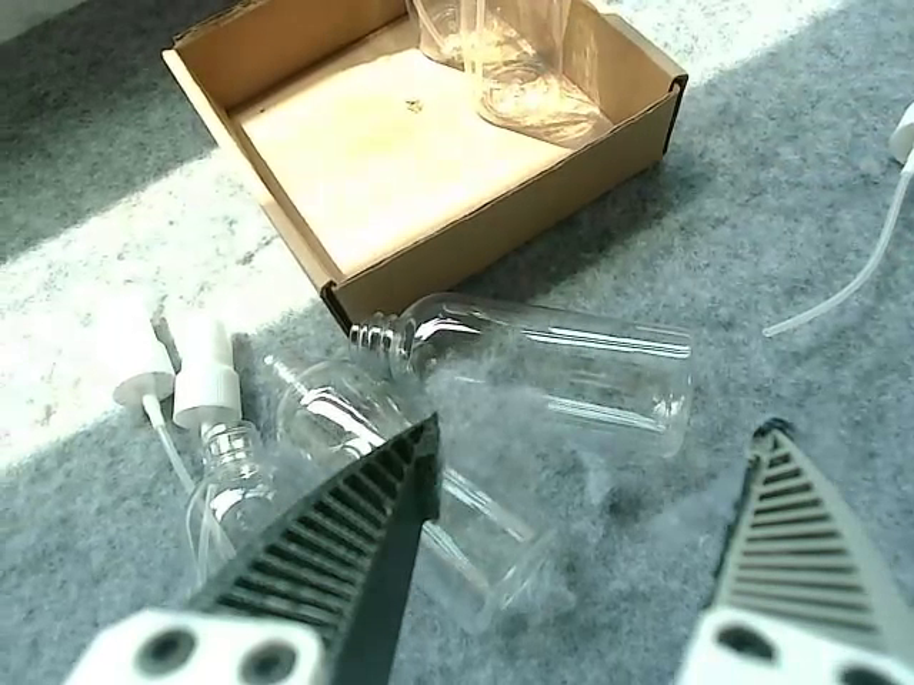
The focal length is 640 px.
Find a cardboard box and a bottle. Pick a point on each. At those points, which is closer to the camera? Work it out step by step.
Cardboard box: pixel (394, 193), depth ≈ 27.4 cm
Bottle: pixel (591, 371), depth ≈ 23.0 cm
Comparison: 23.0 < 27.4
Answer: bottle
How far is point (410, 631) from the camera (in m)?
0.202
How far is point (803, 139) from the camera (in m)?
0.261
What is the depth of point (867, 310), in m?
0.227
